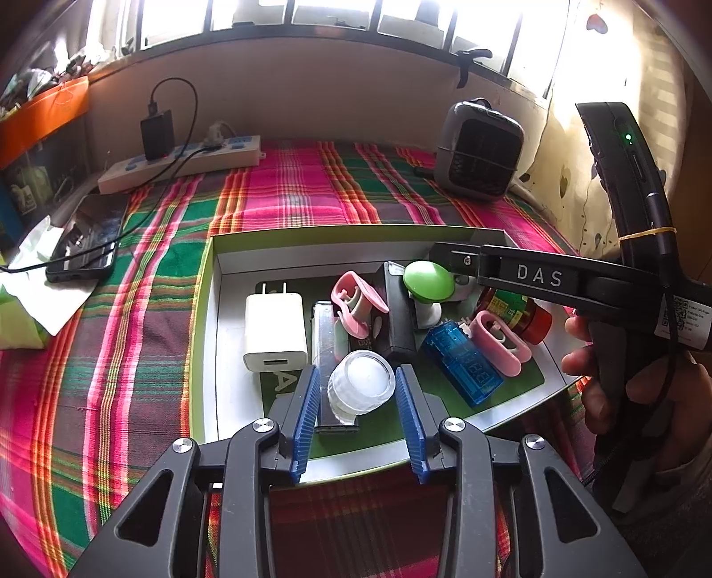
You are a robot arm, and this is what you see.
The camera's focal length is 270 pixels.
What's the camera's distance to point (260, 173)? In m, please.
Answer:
Its depth is about 0.298 m.
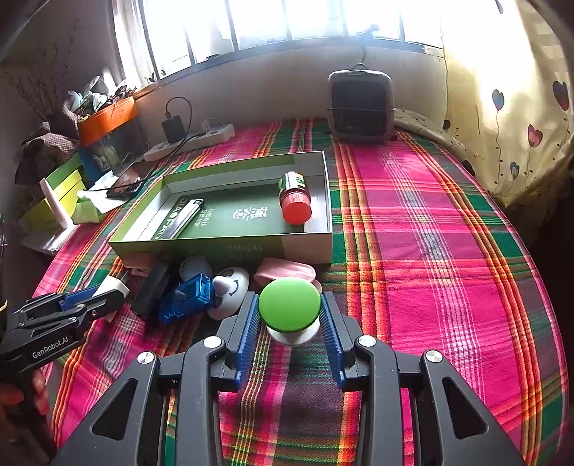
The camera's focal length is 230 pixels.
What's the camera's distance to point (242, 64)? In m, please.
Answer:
Its depth is about 0.460 m.
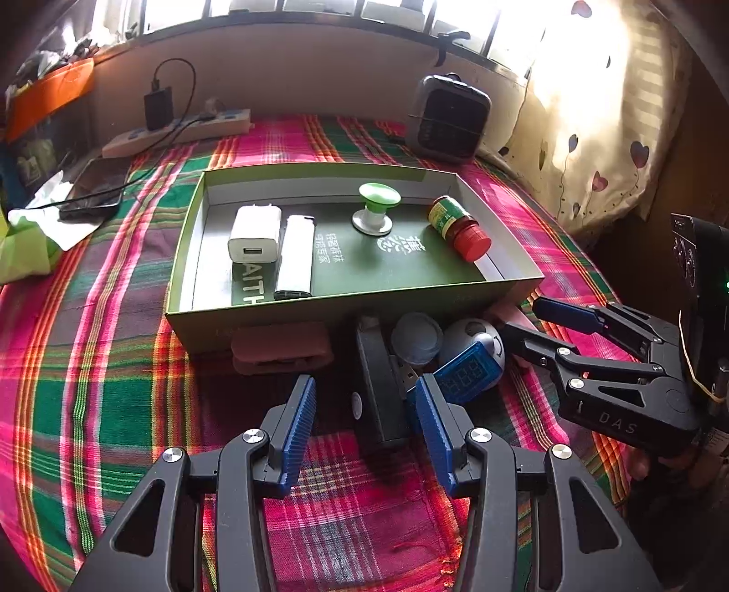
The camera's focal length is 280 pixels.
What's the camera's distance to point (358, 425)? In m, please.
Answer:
Its depth is about 0.118 m.
